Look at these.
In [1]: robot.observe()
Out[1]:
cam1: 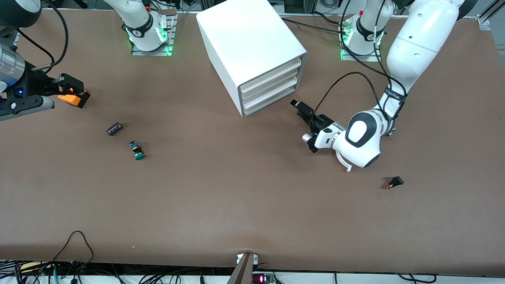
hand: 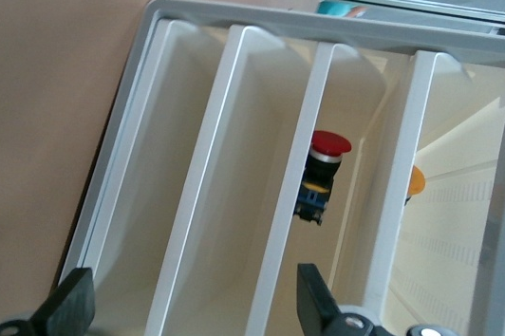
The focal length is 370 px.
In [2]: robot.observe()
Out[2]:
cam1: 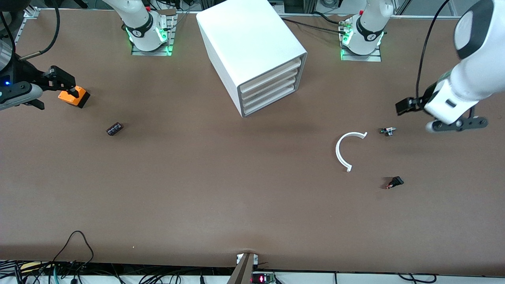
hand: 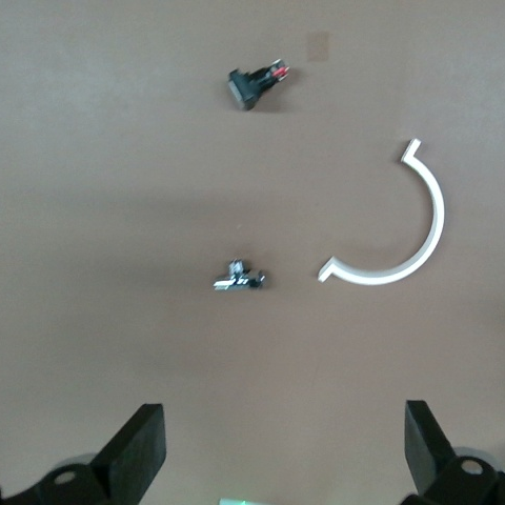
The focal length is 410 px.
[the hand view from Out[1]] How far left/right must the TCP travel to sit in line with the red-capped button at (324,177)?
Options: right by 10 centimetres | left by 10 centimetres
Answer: right by 10 centimetres
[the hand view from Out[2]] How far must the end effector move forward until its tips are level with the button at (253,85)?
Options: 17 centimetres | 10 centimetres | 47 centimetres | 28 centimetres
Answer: 28 centimetres
